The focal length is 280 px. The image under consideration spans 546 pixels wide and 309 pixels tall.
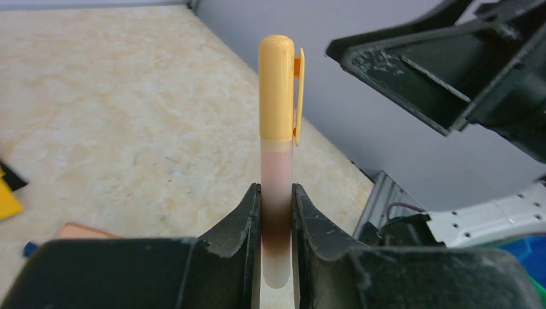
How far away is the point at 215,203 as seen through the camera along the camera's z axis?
444 mm

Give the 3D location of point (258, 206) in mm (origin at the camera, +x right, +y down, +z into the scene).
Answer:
(-8, 21, 111)

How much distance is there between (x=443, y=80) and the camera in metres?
0.168

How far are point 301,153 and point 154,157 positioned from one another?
31.8 cm

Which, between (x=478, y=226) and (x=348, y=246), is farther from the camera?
(x=478, y=226)

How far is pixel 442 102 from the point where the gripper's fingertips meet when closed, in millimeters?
118

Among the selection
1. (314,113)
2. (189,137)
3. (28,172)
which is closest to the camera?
(28,172)

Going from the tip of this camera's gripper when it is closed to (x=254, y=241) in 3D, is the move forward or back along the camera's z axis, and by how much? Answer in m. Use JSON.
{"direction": "back", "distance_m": 0.073}

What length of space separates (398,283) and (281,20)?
77.0 centimetres

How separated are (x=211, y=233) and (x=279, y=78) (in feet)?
0.201

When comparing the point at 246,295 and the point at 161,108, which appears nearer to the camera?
the point at 246,295

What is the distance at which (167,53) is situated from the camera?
0.600m

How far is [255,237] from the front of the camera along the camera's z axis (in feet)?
0.258

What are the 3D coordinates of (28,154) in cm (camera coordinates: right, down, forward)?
(-31.3, 0.0, 34.5)

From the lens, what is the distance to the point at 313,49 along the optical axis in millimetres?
705

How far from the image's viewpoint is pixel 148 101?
0.495 metres

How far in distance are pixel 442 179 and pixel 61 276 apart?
791 mm

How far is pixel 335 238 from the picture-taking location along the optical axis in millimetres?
78

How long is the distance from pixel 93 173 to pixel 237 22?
581mm

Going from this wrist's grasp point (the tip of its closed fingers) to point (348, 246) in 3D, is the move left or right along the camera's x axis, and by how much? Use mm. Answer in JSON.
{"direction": "right", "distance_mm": 18}

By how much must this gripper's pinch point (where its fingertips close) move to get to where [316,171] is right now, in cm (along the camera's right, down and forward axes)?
(8.8, 1.9, 47.6)

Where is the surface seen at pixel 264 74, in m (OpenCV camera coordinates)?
(-0.005, -0.031, 0.107)

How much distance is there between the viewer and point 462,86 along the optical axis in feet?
0.551

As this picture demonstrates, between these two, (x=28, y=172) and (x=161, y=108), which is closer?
(x=28, y=172)

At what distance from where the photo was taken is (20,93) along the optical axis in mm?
386

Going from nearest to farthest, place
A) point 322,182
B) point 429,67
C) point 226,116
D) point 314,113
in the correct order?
point 429,67
point 226,116
point 322,182
point 314,113

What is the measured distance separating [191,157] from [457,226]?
43.2 centimetres
